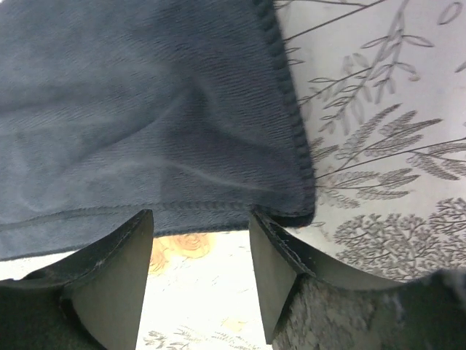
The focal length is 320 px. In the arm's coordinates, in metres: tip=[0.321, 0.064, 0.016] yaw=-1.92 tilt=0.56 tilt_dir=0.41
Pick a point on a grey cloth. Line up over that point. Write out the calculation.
Grey cloth: at (108, 109)
Going straight down, the gripper lands at: (213, 198)
Offset right in the picture ~ -0.060 m
Offset up in the picture ~ 0.040 m
Picture right, in the arm's axes = (cos(yaw), sin(yaw)) = (cos(-1.92), sin(-1.92)) = (-0.342, -0.940)
Picture up, in the arm's axes = (-sin(yaw), cos(yaw)) = (0.940, -0.342)
Move = offset right * picture right + offset up * picture up = -0.060 * (-0.342, -0.940) + 0.040 * (0.940, -0.342) = (0.058, 0.043) m
Target = tip + move = (0.321, 0.064) + (0.058, 0.043) = (0.379, 0.107) m
Length of the move = sqrt(0.058**2 + 0.043**2) = 0.072 m
Lined up before the move (within 0.02 m)? 0.072 >= 0.02, so no
